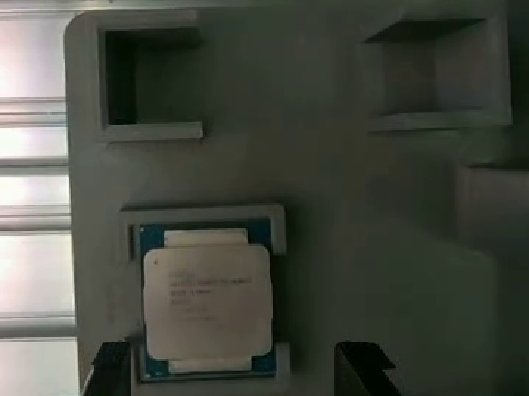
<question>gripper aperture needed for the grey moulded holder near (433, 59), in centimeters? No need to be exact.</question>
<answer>5 centimeters</answer>
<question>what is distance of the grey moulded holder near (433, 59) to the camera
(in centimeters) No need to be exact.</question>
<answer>21 centimeters</answer>
